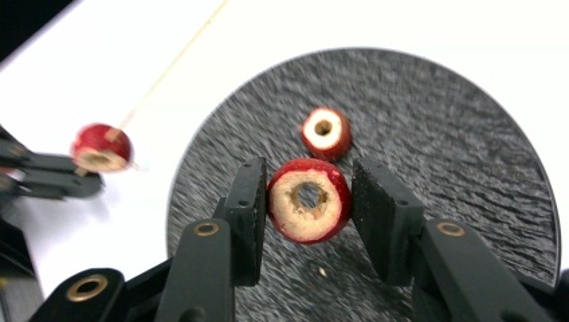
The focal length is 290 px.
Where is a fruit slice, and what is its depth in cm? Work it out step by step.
Location: (309, 224)
Opposite edges: (309, 158), (309, 243)
Span in pixels = 243 − 158 = 85 px
Real span ≈ 2.4 cm
Depth = focal length × real span / span in pixels = 290 × 2.4 / 85 = 8.2 cm
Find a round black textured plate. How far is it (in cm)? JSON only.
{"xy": [434, 128], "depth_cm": 16.7}
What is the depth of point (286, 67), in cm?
20.5
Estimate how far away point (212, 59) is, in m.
0.263
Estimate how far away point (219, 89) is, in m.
0.247
